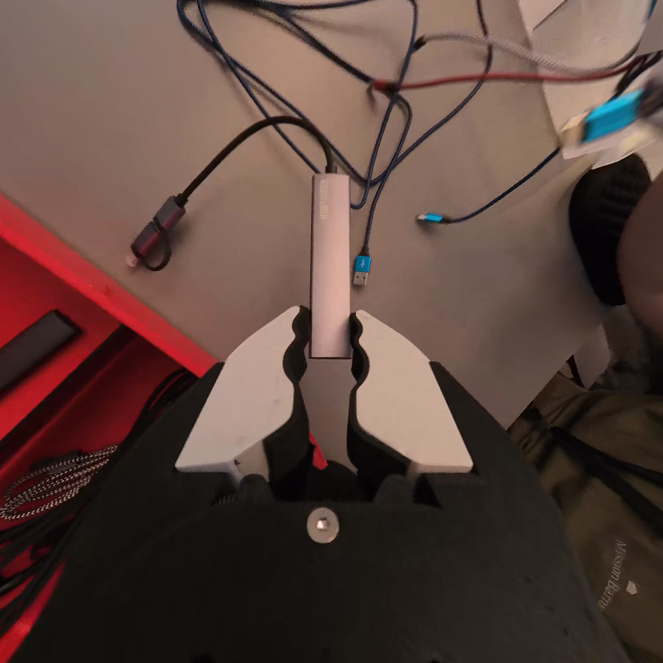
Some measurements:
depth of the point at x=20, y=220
The distance from the camera to the point at x=20, y=220 is 146 millimetres.
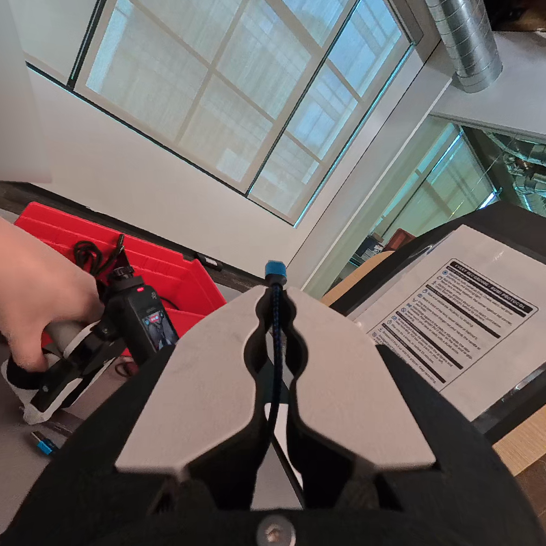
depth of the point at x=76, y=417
The distance from the camera to the point at x=76, y=417 is 344 millimetres.
